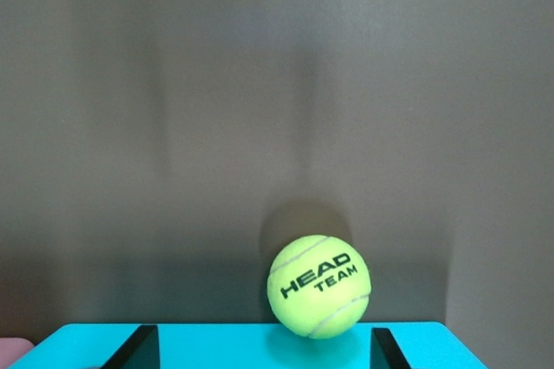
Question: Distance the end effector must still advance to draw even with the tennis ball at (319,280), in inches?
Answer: Approximately 1.8 in.

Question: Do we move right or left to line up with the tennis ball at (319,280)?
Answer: Looks like right.

